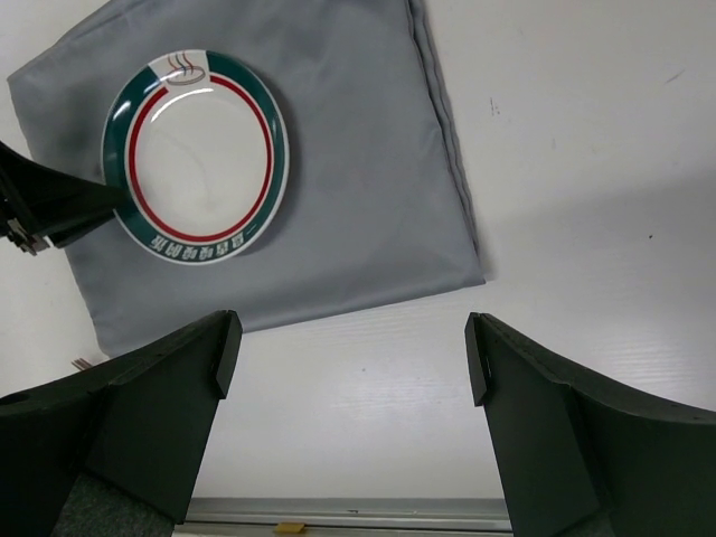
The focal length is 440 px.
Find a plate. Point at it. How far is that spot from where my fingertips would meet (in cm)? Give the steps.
Where the fingertips would meet: at (350, 321), depth ~ 14.9 cm
Plate: at (195, 142), depth ~ 43.6 cm
Ahead = object depth - fingertip depth = 43.6 - 14.9 = 28.7 cm
Right of the fingertips ~ -16.7 cm
Down from the fingertips ~ -14.2 cm
Total distance = sqrt(ahead**2 + right**2 + down**2) = sqrt(28.7**2 + (-16.7)**2 + (-14.2)**2) = 36.1 cm
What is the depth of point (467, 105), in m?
0.350
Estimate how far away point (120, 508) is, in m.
0.085
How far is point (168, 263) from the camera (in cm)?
47.7
